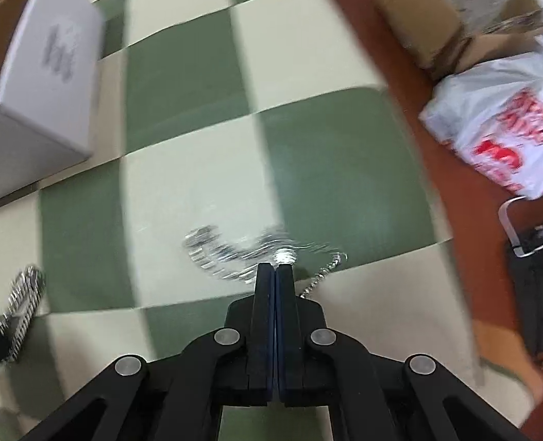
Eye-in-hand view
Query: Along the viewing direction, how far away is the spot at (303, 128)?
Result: 0.137 metres
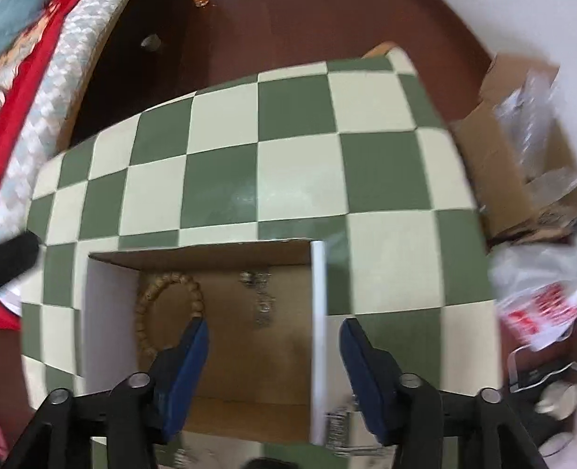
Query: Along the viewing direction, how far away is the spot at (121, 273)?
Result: 0.219 metres
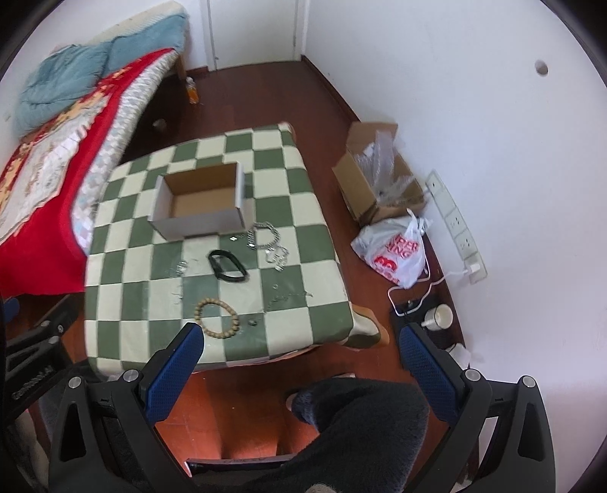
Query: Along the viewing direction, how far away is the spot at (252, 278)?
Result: 0.403 metres
